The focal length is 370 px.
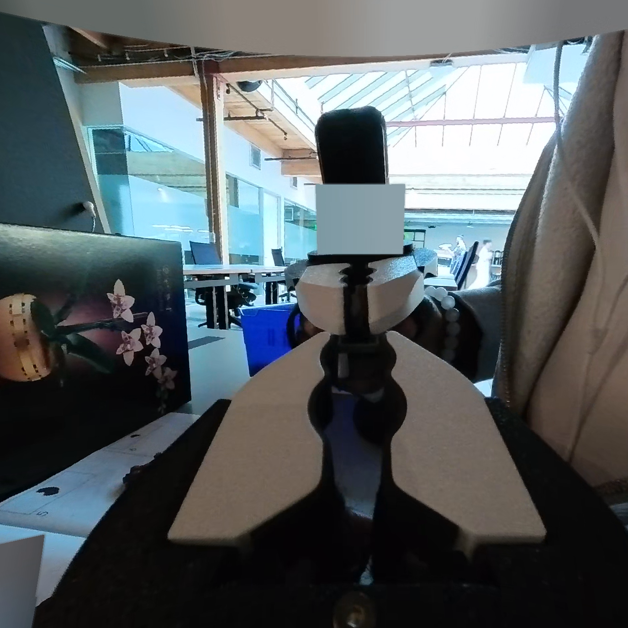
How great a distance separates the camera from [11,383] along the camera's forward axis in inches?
11.05

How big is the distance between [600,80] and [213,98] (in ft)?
16.660

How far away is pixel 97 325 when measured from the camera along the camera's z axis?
0.344 m

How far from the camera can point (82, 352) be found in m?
0.331

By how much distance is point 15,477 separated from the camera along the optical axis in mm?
280

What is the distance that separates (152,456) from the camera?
0.333m

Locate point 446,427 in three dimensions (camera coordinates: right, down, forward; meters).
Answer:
(0.031, 0.027, 0.079)

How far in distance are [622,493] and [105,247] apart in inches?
15.34

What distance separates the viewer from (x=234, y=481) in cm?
7.2

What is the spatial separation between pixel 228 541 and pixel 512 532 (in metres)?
0.049

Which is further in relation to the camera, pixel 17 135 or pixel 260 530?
pixel 17 135

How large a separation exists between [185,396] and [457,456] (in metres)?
0.436

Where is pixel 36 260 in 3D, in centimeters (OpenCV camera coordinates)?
(-19.6, -3.4, 29.9)

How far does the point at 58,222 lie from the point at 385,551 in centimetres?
47.1

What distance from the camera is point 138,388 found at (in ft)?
1.274

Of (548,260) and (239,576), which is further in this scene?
(548,260)

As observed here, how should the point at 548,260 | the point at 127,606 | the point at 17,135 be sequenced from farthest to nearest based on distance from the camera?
the point at 17,135 > the point at 548,260 > the point at 127,606

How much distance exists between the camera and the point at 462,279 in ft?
8.268

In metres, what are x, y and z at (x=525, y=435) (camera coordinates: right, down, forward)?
(0.048, 0.028, 0.075)

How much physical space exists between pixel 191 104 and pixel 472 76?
363.7 cm

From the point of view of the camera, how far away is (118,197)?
5.124 meters

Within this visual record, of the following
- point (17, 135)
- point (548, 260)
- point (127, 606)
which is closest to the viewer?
point (127, 606)

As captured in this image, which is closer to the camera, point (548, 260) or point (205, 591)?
point (205, 591)
